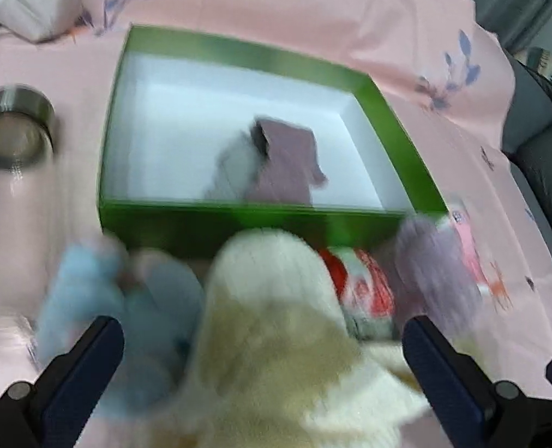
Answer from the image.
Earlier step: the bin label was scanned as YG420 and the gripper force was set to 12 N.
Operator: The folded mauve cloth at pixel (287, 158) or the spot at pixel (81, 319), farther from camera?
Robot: folded mauve cloth at pixel (287, 158)
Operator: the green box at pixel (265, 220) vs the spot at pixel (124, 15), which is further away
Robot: spot at pixel (124, 15)
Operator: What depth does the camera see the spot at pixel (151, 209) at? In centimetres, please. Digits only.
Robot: 15.9
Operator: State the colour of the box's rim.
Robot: Green
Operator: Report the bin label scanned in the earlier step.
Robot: The bin label was scanned as YG420.
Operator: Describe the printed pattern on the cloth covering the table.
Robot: Floral print
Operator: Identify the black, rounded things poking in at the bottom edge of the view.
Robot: Gripper fingers
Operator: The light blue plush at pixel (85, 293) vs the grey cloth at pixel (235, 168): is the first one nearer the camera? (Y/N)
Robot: Y.
